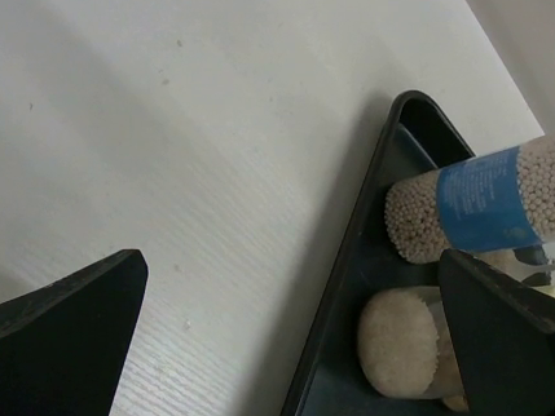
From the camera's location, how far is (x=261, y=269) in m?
0.253

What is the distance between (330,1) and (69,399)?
12.14 inches

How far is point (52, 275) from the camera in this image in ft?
0.617

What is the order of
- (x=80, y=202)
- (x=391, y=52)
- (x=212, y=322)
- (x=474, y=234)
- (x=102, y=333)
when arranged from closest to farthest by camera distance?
(x=102, y=333)
(x=80, y=202)
(x=212, y=322)
(x=474, y=234)
(x=391, y=52)

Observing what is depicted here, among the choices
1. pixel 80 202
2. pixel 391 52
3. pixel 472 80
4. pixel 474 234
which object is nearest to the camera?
pixel 80 202

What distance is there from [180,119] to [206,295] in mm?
83

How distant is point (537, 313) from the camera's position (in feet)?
0.295

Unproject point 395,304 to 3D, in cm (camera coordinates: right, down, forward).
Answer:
(6.6, 5.4, 27.9)

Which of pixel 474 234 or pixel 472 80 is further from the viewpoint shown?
pixel 472 80

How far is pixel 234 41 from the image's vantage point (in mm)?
275

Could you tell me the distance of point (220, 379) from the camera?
224 millimetres

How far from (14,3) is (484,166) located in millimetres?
242

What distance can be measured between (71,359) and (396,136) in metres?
0.293

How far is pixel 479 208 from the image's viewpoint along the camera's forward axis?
0.277m

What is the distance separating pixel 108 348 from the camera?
128mm

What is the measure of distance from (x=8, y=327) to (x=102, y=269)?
0.038 metres

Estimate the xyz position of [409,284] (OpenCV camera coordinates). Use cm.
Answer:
(8.8, 5.1, 33.1)

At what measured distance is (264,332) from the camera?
0.805 feet

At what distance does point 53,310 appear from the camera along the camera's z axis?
102mm

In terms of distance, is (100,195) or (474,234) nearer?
(100,195)

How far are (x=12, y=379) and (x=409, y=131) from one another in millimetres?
326

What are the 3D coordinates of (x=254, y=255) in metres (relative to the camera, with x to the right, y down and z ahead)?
(-0.011, 0.023, 0.252)

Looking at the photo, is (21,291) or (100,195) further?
(100,195)
